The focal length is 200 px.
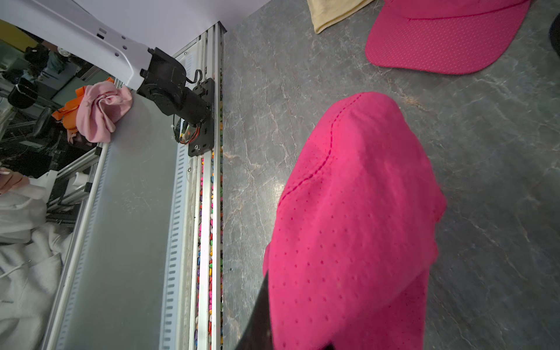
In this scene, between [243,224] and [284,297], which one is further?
[243,224]

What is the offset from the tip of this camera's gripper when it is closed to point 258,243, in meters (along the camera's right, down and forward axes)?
(-0.038, 0.060, 0.221)

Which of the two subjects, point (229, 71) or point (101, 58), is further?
point (229, 71)

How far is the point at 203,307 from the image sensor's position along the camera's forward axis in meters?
0.332

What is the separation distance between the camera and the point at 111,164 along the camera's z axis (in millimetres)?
636

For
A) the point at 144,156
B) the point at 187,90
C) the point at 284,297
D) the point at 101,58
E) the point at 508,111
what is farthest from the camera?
the point at 144,156

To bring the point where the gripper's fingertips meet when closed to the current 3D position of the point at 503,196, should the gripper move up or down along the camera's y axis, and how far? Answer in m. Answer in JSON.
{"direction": "up", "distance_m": 0.025}

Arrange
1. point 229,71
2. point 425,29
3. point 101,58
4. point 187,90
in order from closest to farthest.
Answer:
1. point 425,29
2. point 101,58
3. point 187,90
4. point 229,71

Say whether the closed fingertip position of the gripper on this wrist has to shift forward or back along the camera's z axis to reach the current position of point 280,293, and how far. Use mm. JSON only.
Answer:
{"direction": "back", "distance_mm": 27}

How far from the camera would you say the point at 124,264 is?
45.6 cm

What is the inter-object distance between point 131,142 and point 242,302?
1.936ft

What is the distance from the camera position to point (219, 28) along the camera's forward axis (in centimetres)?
59.5

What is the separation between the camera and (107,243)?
1.686ft

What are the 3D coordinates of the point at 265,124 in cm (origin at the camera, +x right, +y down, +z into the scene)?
(-3.1, -8.3, 38.7)

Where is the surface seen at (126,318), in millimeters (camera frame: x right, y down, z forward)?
(-316, 283, 400)

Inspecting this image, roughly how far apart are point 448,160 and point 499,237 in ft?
0.282

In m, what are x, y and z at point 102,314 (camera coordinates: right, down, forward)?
(-0.398, 0.301, 0.437)

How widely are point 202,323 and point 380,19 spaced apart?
0.551m

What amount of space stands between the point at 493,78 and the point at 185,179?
1.771 feet

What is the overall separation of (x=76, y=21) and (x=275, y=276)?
422 millimetres

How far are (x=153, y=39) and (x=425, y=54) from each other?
2.474 ft

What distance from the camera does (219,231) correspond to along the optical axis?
0.373 m

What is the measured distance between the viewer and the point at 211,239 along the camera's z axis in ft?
1.224

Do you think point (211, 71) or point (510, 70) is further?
point (211, 71)

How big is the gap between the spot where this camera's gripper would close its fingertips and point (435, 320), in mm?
210

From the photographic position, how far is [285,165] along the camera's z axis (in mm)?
338

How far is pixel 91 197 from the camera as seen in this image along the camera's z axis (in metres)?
0.609
